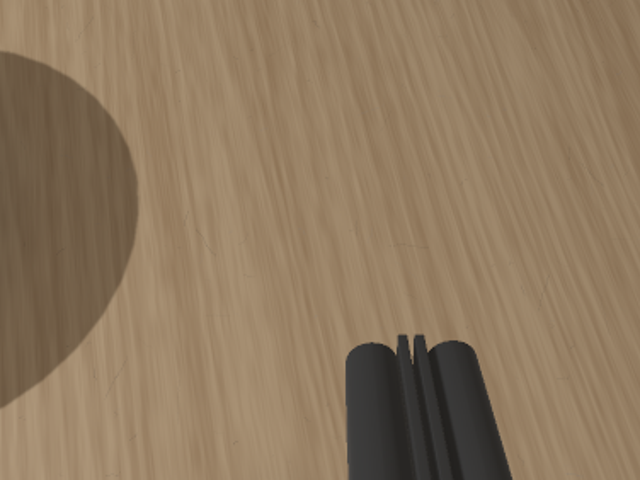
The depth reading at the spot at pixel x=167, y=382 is 10 in.
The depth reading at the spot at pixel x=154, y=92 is 12 in.
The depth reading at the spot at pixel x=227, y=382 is 10 in.
